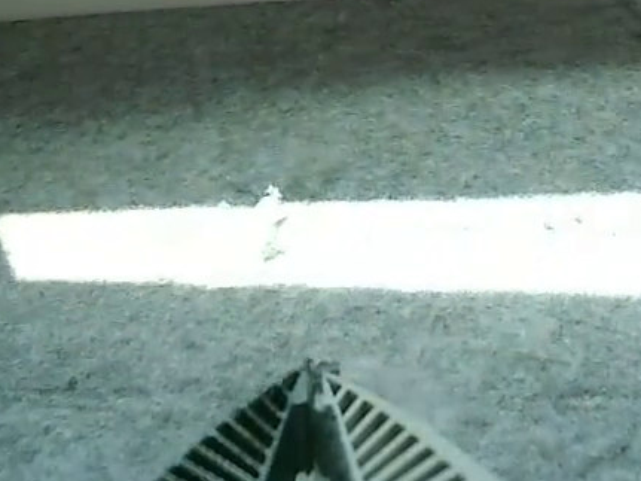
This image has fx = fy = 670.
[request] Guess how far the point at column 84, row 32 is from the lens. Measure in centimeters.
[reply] 45.6 cm
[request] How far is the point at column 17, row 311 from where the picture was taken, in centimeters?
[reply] 28.7 cm
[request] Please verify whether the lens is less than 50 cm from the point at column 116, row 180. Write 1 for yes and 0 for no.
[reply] 1
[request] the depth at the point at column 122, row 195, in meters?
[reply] 0.332 m
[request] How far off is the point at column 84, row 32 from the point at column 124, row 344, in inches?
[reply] 10.6 in
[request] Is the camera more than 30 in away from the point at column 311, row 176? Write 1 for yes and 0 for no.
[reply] 0
